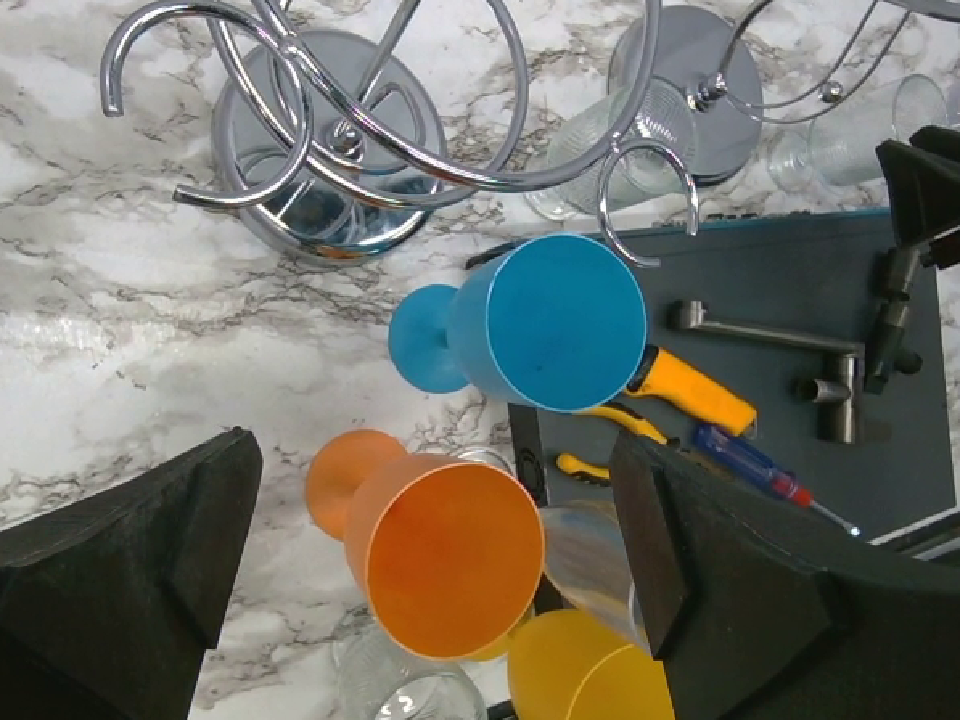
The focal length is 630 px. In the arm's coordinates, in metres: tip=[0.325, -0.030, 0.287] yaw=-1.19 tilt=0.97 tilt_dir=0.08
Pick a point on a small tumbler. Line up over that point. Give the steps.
Small tumbler: at (383, 674)
Where the gripper would land: (282, 413)
Error right in the picture ≈ 0.040 m
Error up in the picture ≈ -0.134 m
Picture right, in the arm's axes = (cos(yaw), sin(yaw)) = (cos(-1.19), sin(-1.19)) = (0.372, -0.928)
Picture up, in the arm's axes = (-sin(yaw), cos(yaw)) = (0.928, 0.372)
Move = error right × picture right + error up × picture up = 0.040 × (0.372, -0.928) + (-0.134) × (0.928, 0.372) = (-0.109, -0.087) m
Goal = tip + move = (0.325, -0.030) + (-0.109, -0.087) = (0.216, -0.117) m
Distance to move = √((-0.109)² + (-0.087)²) = 0.139 m
Lined up before moving (within 0.02 m)? 0.139 ≥ 0.02, so no
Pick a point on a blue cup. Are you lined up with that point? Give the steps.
Blue cup: at (544, 328)
Where the gripper would land: (282, 413)
Error right in the picture ≈ 0.130 m
Error up in the picture ≈ 0.048 m
Picture right, in the arm's axes = (cos(yaw), sin(yaw)) = (cos(-1.19), sin(-1.19)) = (0.372, -0.928)
Picture up, in the arm's axes = (-sin(yaw), cos(yaw)) = (0.928, 0.372)
Move = error right × picture right + error up × picture up = 0.130 × (0.372, -0.928) + 0.048 × (0.928, 0.372) = (0.093, -0.103) m
Goal = tip + move = (0.325, -0.030) + (0.093, -0.103) = (0.418, -0.133) m
Distance to move = √(0.093² + (-0.103)²) = 0.139 m
Lined up (within 0.02 m)? 0.139 ≥ 0.02, so no
